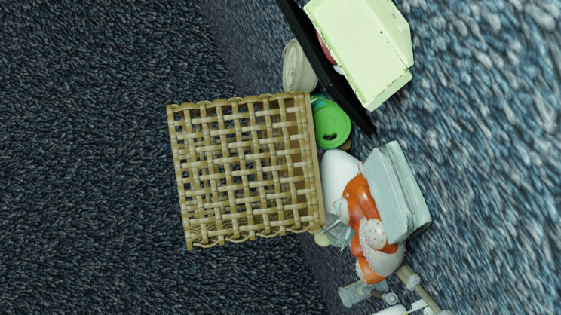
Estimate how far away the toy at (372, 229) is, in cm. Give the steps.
Edges: (342, 191), (391, 274)
Actual span parallel to the image plane: about 15.4 cm
Span in the image = sqrt((391 - 342)^2 + (274 - 191)^2) = 96 px
Focal length: about 690 px
Distance from the camera = focal length * actual span / span in the image = 690 * 15.4 / 96 = 110.7 cm
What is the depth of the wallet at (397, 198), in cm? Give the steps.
Edges: (377, 147), (412, 236)
Actual span parallel to the image plane: about 13.3 cm
Span in the image = sqrt((412 - 377)^2 + (236 - 147)^2) = 96 px
Distance from the camera = focal length * actual span / span in the image = 690 * 13.3 / 96 = 95.6 cm
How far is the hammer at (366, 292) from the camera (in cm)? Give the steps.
Edges: (339, 296), (395, 293)
Actual span parallel to the image plane: about 10.8 cm
Span in the image = sqrt((395 - 339)^2 + (296 - 293)^2) = 56 px
Distance from the camera = focal length * actual span / span in the image = 690 * 10.8 / 56 = 133.1 cm
